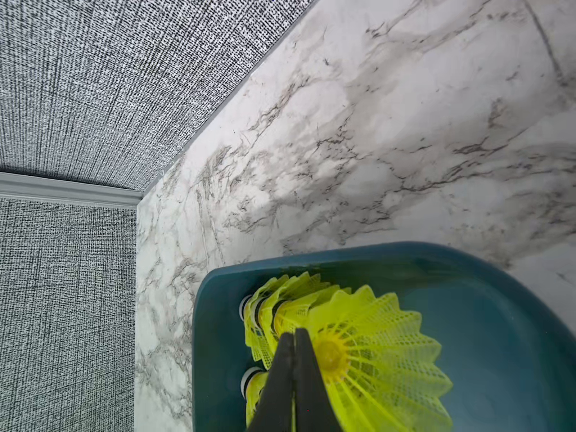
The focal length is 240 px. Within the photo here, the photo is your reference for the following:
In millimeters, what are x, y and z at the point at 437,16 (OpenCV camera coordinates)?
(101, -125, 157)

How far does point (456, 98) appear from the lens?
0.15 m

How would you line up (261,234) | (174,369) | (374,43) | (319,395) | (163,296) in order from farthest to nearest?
(163,296), (174,369), (261,234), (374,43), (319,395)

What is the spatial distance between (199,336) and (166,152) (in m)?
0.41

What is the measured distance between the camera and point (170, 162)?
53.0 cm

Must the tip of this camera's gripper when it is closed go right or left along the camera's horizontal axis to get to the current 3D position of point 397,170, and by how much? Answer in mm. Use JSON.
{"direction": "right", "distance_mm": 76}

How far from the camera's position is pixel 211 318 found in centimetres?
22.8

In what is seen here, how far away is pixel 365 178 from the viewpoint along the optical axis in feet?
0.61

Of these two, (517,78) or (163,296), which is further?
(163,296)

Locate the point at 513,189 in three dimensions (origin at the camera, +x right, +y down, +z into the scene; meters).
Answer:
(0.120, -0.013, 0.126)

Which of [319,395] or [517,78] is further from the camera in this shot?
[517,78]

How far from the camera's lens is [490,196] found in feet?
0.43

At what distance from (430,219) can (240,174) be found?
0.736 feet

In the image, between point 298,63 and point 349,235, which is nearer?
point 349,235

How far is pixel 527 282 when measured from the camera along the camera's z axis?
120 millimetres

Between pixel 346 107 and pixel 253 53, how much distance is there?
196 mm

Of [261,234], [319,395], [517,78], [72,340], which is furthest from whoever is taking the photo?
[72,340]

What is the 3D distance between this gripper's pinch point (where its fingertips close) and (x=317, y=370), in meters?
0.02

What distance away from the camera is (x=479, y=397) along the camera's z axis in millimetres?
129

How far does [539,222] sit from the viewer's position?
119 millimetres

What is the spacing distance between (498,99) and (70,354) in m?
0.79

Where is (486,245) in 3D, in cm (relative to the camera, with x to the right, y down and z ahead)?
(11.0, 1.5, 13.3)

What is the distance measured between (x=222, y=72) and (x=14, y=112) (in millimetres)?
340

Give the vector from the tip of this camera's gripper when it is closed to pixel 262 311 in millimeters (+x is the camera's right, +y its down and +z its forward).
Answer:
(-20, 13, 73)

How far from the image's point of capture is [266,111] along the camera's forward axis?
0.926ft

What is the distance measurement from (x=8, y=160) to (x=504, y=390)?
0.79m

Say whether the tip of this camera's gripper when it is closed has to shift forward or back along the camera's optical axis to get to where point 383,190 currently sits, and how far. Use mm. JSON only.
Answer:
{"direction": "forward", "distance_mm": 79}
